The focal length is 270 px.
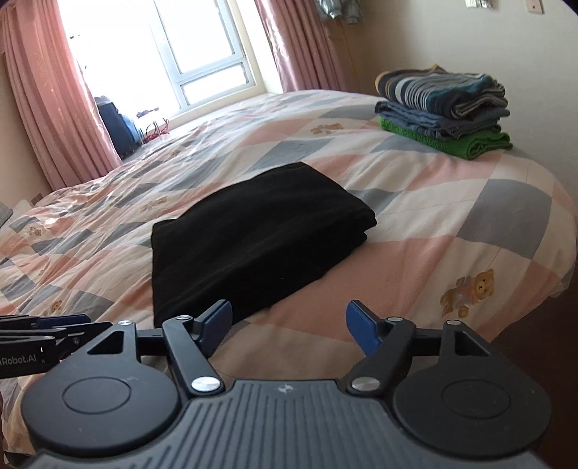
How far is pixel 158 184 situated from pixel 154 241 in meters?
0.443

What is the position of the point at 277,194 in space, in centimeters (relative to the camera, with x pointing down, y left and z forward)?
(-6.8, 1.4, 35.3)

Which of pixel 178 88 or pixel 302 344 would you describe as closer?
pixel 302 344

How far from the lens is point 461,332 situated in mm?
78

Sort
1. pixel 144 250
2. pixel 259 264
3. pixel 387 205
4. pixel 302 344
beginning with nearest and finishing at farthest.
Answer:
pixel 302 344 < pixel 259 264 < pixel 387 205 < pixel 144 250

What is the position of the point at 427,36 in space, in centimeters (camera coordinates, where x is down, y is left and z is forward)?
(-111.3, -73.7, 96.6)

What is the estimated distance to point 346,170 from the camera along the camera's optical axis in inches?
17.28

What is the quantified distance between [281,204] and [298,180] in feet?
0.176

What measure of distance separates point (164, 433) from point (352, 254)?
271mm

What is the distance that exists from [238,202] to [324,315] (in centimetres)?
20.2

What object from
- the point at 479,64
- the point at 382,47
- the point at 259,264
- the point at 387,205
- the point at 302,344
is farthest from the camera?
the point at 382,47

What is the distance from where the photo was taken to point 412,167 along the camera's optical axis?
39.5 cm

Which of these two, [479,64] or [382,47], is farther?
[382,47]

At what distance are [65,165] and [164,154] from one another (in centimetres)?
101.7

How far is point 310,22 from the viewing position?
1.324 metres

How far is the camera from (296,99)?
1.019 m

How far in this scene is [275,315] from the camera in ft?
0.858

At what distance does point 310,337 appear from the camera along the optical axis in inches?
9.29

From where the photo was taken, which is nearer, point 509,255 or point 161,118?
point 509,255

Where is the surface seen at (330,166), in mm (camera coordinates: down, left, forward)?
(-143, -75, 466)

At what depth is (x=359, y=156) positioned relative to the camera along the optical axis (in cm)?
46.7

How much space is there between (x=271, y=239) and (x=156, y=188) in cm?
57.2

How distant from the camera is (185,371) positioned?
6.2cm
